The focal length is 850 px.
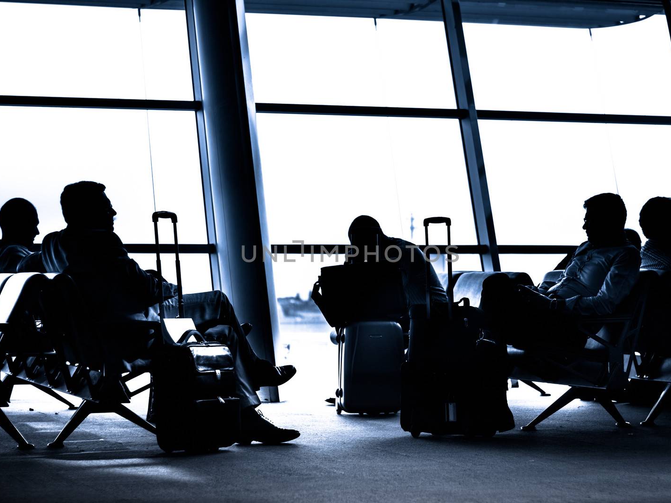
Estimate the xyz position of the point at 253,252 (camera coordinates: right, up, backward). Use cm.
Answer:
(-63, -1, -649)

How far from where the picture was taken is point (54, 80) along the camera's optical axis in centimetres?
671

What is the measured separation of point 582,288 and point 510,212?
11.3 ft

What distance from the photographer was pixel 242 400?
3.69 metres

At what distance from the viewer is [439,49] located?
7795 millimetres

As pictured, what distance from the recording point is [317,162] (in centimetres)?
723

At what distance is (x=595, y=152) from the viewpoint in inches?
316

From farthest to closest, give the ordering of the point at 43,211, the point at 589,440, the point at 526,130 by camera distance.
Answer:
the point at 526,130
the point at 43,211
the point at 589,440

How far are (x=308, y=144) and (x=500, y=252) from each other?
1915 millimetres

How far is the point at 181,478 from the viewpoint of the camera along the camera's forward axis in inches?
108

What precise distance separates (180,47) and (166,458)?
465 cm

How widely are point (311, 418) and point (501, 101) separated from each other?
4100 mm

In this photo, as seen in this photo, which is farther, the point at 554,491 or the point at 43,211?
the point at 43,211

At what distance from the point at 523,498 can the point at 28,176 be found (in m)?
5.27

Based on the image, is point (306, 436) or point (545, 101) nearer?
point (306, 436)

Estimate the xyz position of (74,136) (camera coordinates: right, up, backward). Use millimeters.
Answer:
(-2039, 904, -6657)

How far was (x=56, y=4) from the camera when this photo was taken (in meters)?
6.99

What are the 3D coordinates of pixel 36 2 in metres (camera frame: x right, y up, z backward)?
(-2.43, 2.03, -6.93)

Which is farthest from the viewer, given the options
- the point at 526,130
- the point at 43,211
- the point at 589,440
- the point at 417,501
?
the point at 526,130

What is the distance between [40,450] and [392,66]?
5.18 metres

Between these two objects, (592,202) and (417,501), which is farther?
(592,202)

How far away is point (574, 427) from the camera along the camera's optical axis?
4.26 meters

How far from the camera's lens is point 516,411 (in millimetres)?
5140
